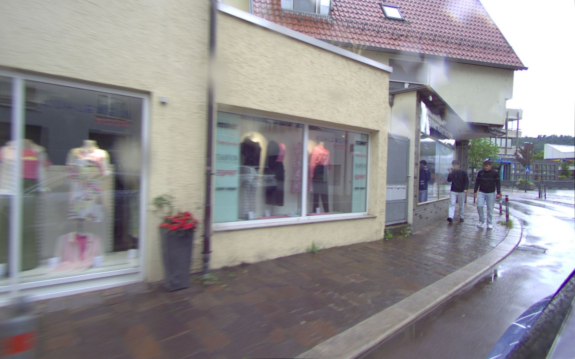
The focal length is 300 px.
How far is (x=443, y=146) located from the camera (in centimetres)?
979

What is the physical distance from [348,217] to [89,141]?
14.5ft

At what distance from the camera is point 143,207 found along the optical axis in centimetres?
377

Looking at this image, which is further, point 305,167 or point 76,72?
point 305,167

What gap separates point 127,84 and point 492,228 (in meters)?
9.64

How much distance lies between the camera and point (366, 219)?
20.2 feet

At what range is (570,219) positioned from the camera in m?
10.3

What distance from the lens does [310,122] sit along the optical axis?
5.56 meters

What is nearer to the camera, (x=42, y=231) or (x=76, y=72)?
(x=76, y=72)

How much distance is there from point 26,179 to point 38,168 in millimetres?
179

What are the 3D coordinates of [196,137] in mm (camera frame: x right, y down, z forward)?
(-1210, -524, 4150)

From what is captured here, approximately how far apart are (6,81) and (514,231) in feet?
35.6

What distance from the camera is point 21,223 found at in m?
3.11

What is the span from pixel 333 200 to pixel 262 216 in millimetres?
2330

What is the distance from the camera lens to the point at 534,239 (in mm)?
7162

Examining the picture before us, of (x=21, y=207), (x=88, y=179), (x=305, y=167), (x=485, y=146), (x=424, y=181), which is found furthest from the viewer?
(x=485, y=146)

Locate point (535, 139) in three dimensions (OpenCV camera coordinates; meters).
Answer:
(34.25, -4.77, 40.45)

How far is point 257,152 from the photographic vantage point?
528 cm

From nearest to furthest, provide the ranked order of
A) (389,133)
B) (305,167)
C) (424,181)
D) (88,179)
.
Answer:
(88,179), (305,167), (389,133), (424,181)

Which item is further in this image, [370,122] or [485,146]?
[485,146]

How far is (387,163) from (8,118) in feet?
27.2

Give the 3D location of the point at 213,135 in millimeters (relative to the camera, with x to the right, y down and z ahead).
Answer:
(-1009, -559, 4256)

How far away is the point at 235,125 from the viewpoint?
462 cm
